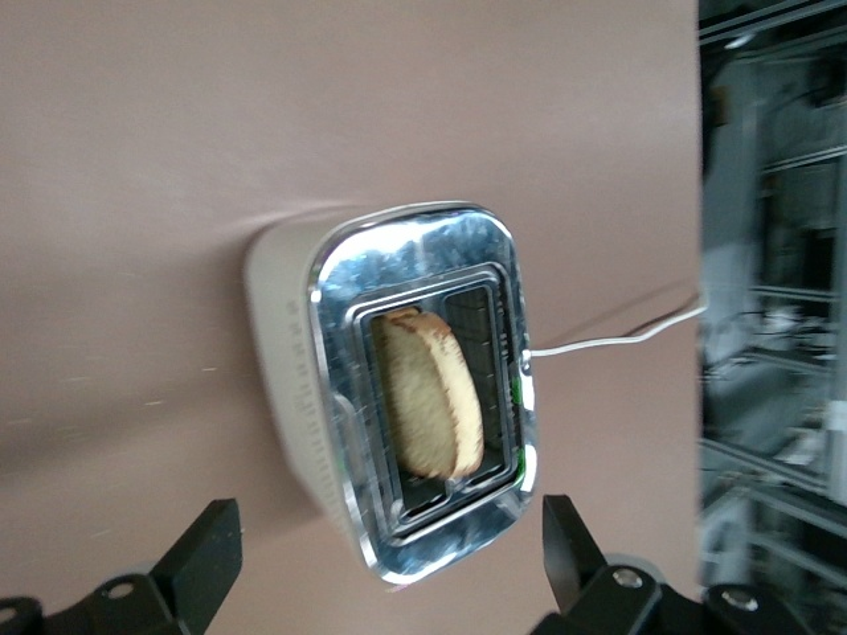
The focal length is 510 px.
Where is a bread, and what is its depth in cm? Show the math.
Location: (426, 392)
Opposite edges: (409, 307), (450, 480)
Size in the image = sqrt((450 - 409)**2 + (480 - 307)**2) = 178 px
Real size ~ 10.5 cm
Depth = focal length * real size / size in the image = 510 * 10.5 / 178 = 30.1 cm
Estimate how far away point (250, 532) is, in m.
0.463
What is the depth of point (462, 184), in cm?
52.4
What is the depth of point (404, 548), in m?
0.333
